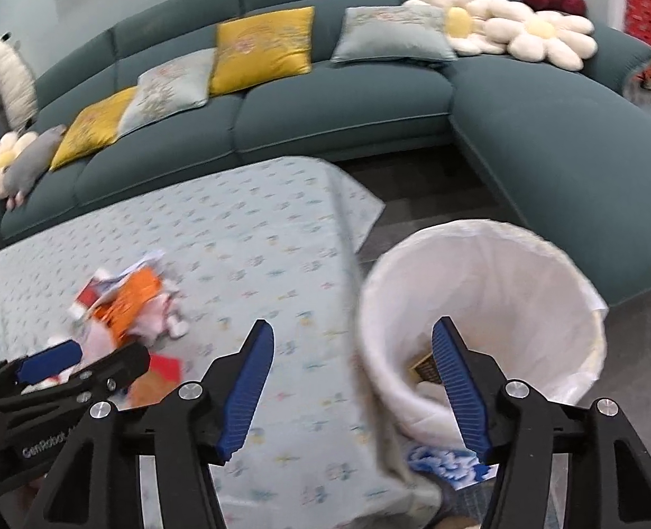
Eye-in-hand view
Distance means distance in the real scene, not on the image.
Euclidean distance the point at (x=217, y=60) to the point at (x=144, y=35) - 0.534 m
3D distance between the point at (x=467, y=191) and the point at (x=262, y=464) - 1.101 m
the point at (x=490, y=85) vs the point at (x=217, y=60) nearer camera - The point at (x=490, y=85)
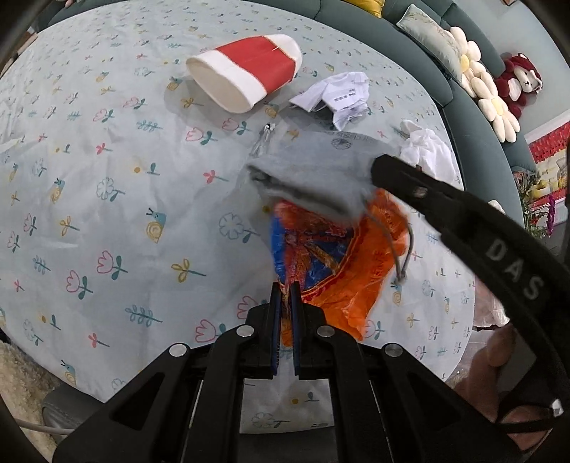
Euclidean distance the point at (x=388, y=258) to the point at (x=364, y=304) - 0.034 m
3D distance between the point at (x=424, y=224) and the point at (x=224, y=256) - 0.203 m
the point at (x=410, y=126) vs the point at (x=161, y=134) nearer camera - The point at (x=161, y=134)
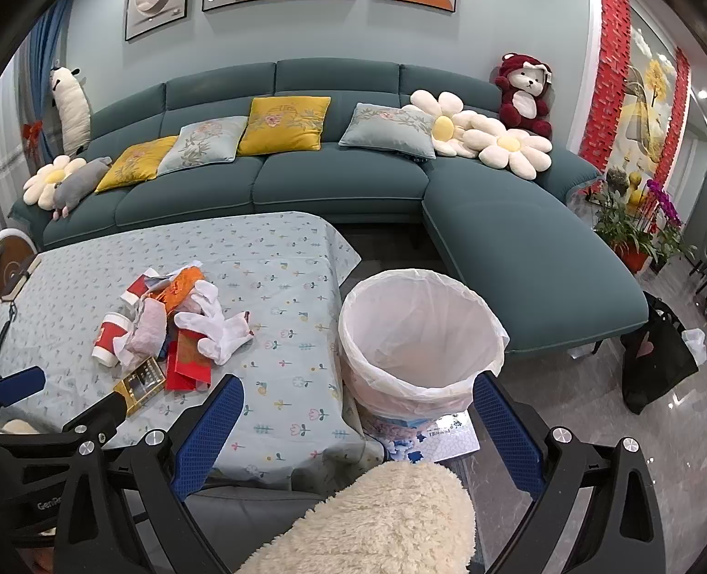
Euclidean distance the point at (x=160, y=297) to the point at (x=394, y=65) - 1.685 m
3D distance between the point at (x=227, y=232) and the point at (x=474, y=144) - 1.309 m
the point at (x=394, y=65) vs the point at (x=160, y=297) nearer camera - The point at (x=160, y=297)
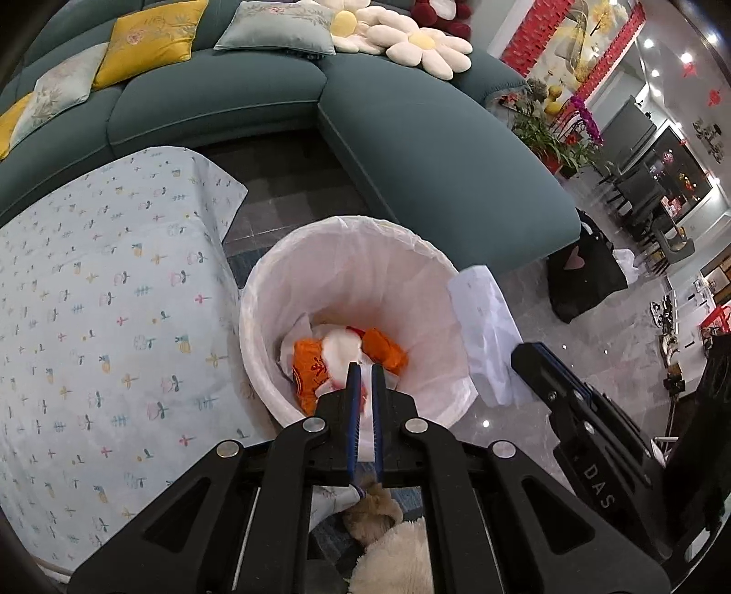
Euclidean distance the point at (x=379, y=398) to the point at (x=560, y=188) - 1.055 m
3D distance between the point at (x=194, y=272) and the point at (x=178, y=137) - 0.673 m
